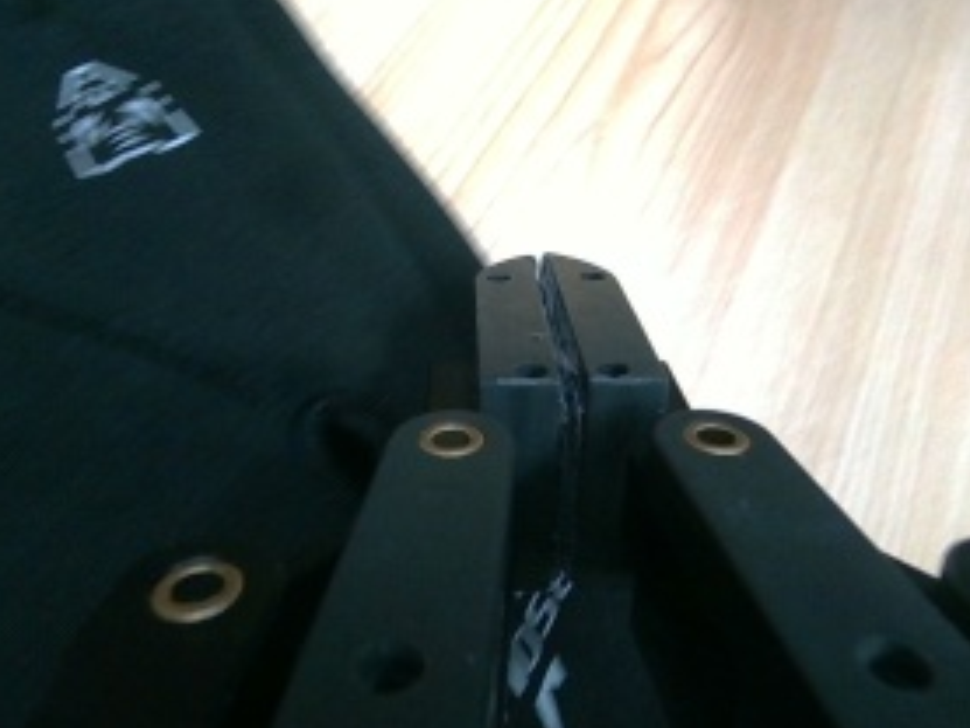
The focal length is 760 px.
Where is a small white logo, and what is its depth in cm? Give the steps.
Position in the image: (117, 124)
Edges: (59, 130), (161, 94)
Apparent size = √((161 - 59)² + (130 - 94)²) = 108 px
Actual size ≈ 1.4 cm
Depth = focal length × actual size / apparent size = 760 × 1.4 / 108 = 9.9 cm
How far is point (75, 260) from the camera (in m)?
0.094
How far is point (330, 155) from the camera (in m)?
0.110
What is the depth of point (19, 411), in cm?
8.7
